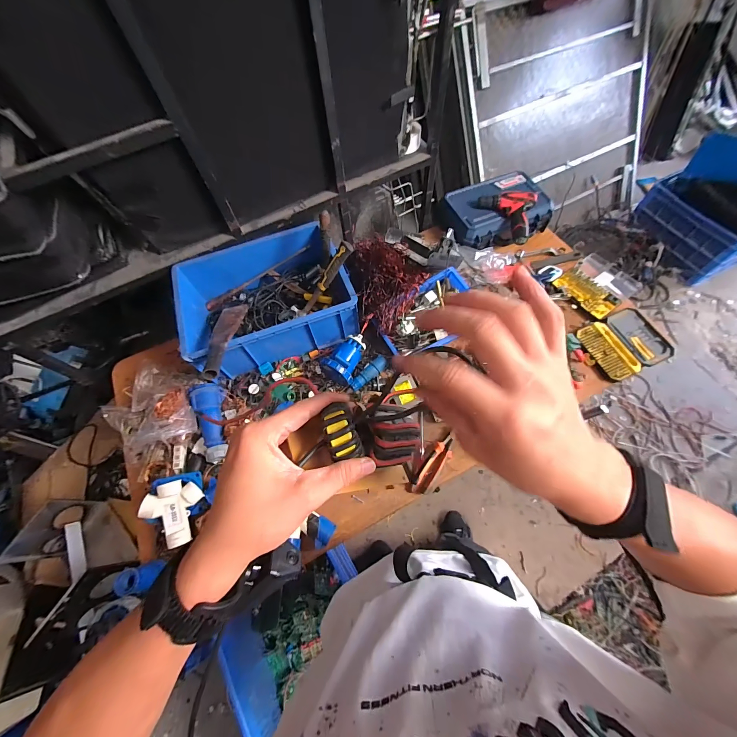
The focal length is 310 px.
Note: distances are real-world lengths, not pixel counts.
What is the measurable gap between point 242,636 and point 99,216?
4.756 ft

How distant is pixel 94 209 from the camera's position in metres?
0.931

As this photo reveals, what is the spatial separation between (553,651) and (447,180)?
2119mm

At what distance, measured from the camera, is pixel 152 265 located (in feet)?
3.119

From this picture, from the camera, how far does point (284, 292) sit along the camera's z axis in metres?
1.038

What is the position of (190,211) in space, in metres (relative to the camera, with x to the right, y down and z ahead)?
(-0.522, -0.460, 0.918)

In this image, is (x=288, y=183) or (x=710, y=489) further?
(x=710, y=489)

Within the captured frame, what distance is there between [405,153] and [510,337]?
119.3 cm

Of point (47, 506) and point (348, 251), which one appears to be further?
point (47, 506)

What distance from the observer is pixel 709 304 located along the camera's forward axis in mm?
1987

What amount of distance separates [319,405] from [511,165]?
84.54 inches

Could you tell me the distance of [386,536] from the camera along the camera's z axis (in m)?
1.370

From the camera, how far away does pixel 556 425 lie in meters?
0.181

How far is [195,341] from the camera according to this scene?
0.875 m

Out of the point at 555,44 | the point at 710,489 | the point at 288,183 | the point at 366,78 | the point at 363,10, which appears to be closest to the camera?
the point at 363,10

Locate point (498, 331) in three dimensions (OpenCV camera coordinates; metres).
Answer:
(0.074, -0.021, 0.178)

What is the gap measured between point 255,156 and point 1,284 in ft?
2.384

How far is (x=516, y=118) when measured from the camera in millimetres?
1722

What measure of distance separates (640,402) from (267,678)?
6.954ft

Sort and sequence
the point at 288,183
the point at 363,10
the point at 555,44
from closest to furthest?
the point at 363,10
the point at 288,183
the point at 555,44

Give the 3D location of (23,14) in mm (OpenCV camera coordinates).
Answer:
(-603, -619, 549)

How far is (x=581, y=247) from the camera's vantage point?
2135mm

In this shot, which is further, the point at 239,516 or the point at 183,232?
the point at 183,232
